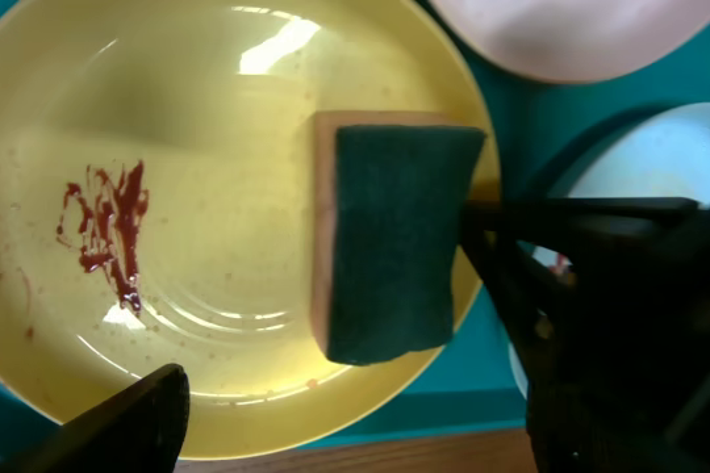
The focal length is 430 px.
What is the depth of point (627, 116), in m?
0.21
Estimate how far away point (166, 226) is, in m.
0.15
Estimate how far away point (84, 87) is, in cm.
13.1
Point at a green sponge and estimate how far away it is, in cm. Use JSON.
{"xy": [389, 237], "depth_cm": 15.1}
